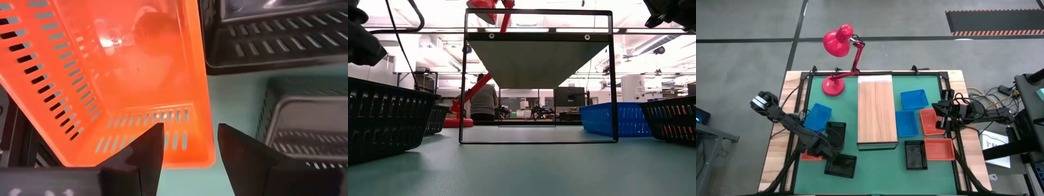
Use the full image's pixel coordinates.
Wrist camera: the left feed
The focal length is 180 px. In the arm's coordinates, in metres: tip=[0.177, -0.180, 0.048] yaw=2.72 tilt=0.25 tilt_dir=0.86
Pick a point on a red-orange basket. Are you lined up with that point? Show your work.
Red-orange basket: pixel (125, 71)
Going straight down, the gripper lands at: (191, 90)
Offset right in the picture ≈ -0.057 m
Offset up in the picture ≈ 0.014 m
Picture right, in the arm's axes = (cos(yaw), sin(yaw)) = (cos(2.72), sin(2.72)) = (-0.912, 0.409)
Picture up, in the arm's axes = (-sin(yaw), cos(yaw)) = (-0.409, -0.912)
Move = offset right × picture right + offset up × picture up = -0.057 × (-0.912, 0.409) + 0.014 × (-0.409, -0.912) = (0.046, -0.036) m
New position = tip + move = (0.177, -0.180) + (0.046, -0.036) = (0.223, -0.216) m
Distance to move = √(0.046² + (-0.036)²) = 0.058 m
Lined up (within 0.02 m)? 0.058 ≥ 0.02, so no
